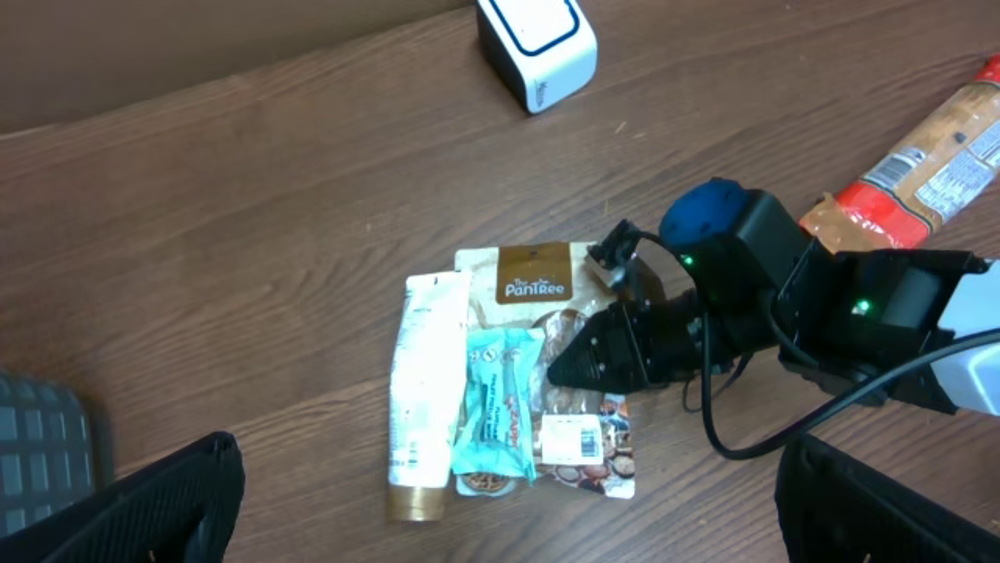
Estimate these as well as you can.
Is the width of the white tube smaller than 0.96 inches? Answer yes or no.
no

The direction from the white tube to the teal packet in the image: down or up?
down

